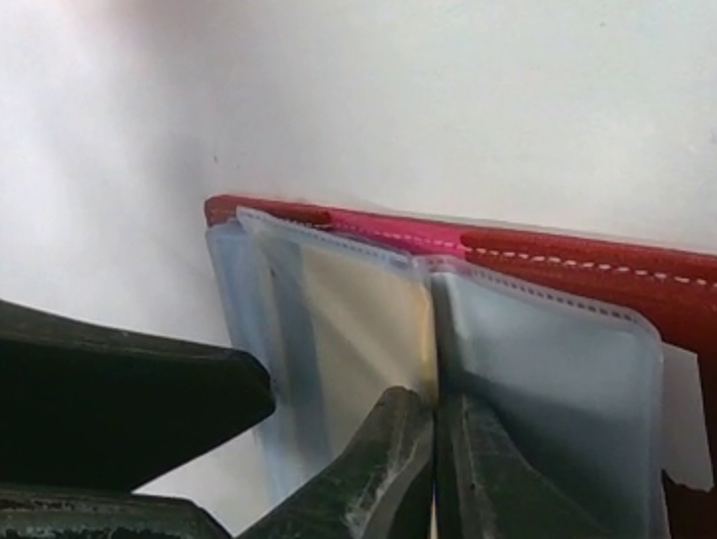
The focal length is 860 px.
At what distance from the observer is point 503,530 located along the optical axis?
82 mm

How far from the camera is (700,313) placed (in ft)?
0.328

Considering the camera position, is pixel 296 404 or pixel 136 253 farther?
pixel 136 253

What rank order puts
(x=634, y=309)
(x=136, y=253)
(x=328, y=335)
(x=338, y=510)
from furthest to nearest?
1. (x=136, y=253)
2. (x=328, y=335)
3. (x=634, y=309)
4. (x=338, y=510)

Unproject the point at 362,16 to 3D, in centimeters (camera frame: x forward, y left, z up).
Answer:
(14.4, -0.1, 4.2)

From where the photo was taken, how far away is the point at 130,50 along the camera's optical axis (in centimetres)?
23.6

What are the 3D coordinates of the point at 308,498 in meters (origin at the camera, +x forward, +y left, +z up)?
(0.093, 0.005, -0.025)

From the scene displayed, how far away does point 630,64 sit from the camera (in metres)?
0.101

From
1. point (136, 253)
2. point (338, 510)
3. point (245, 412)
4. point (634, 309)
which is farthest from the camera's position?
point (136, 253)

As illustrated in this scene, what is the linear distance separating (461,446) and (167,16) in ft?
0.458

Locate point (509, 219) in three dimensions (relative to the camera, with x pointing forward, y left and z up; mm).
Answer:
(129, -23, 7)

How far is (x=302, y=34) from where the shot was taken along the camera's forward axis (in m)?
0.161

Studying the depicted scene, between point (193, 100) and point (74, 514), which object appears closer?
point (74, 514)

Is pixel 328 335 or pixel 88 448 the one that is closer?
pixel 328 335

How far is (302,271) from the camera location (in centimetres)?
17.9

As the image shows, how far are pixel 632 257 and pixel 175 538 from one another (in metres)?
0.090

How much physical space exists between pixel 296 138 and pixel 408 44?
45mm

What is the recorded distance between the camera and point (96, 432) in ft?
0.653

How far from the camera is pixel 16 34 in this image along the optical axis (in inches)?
12.76

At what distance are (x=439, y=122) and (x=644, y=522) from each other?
6.7cm

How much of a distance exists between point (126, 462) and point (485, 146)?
12.0cm

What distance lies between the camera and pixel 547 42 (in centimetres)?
11.1

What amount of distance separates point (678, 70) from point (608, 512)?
61 millimetres
